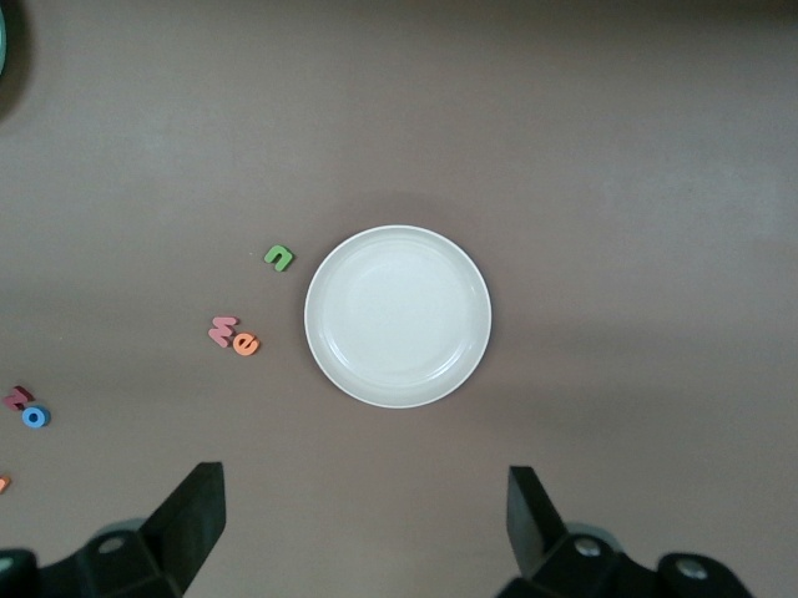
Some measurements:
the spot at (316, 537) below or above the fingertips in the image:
below
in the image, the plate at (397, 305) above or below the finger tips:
above
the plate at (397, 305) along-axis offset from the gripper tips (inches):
15
